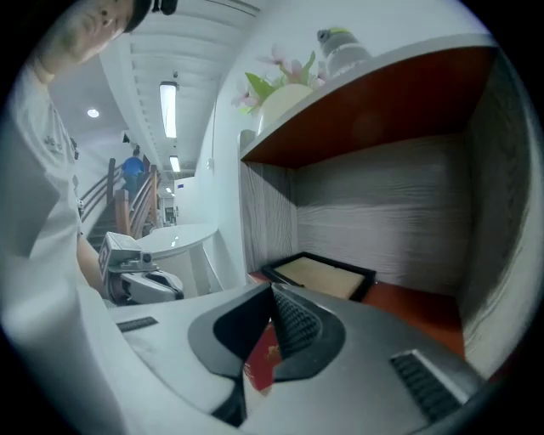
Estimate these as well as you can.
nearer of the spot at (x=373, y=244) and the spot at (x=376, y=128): spot at (x=376, y=128)
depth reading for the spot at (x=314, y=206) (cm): 24.4
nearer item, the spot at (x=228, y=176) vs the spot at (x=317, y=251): spot at (x=317, y=251)
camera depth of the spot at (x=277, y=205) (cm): 25.2
